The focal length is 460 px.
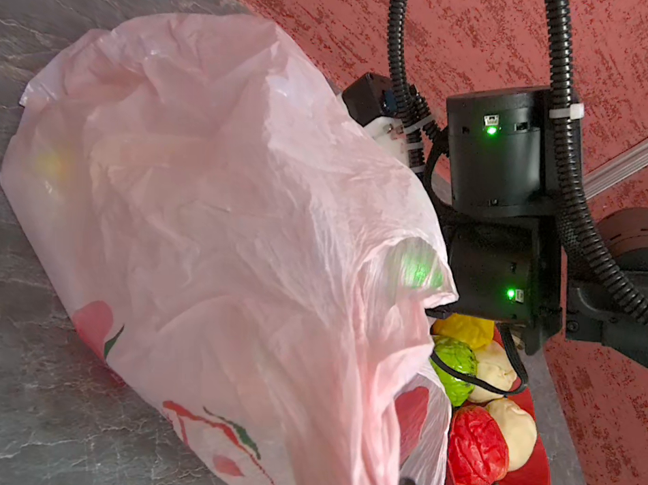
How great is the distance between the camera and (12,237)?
0.906 feet

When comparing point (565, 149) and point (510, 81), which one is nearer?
point (565, 149)

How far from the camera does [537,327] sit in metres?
0.25

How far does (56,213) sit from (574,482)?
732 millimetres

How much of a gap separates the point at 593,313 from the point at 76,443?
0.882 ft

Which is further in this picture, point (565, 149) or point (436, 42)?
point (436, 42)

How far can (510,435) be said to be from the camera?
0.44 meters

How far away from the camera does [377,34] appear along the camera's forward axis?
64.9 centimetres

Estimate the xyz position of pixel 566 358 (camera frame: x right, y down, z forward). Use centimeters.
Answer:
(47.0, 21.0, 82.8)

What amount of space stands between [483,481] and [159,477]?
276 mm

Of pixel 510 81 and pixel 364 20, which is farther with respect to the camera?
pixel 510 81

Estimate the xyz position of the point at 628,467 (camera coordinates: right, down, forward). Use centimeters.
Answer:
(50.3, 34.9, 69.1)

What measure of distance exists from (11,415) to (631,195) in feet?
3.21

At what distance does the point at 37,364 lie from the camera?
25.5 centimetres

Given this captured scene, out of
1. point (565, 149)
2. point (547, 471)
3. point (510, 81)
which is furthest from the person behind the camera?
point (510, 81)

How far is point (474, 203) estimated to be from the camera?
24.0cm

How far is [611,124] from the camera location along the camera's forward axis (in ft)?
2.59

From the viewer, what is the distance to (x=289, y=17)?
2.067ft

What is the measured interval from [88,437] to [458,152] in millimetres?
236

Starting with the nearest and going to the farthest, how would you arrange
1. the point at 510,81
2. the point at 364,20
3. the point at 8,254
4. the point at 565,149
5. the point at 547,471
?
the point at 565,149
the point at 8,254
the point at 547,471
the point at 364,20
the point at 510,81

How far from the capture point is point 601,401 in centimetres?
75.5

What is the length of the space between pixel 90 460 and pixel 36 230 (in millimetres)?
114

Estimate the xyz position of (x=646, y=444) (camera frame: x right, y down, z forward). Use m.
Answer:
(0.530, 0.311, 0.683)
